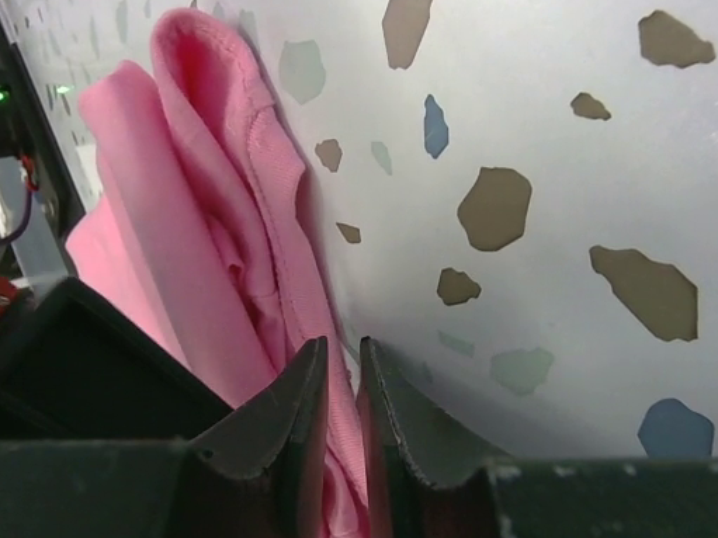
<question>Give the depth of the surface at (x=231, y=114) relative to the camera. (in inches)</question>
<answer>6.3 inches</answer>
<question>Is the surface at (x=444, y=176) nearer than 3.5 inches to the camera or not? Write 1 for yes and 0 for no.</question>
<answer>0</answer>
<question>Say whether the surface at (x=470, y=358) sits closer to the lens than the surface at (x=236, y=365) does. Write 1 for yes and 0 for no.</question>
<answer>1</answer>
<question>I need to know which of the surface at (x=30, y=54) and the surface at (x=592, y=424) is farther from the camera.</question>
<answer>The surface at (x=30, y=54)</answer>
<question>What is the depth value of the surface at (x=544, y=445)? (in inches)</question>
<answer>4.4 inches</answer>
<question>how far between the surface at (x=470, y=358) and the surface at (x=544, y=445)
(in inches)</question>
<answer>0.9 inches</answer>
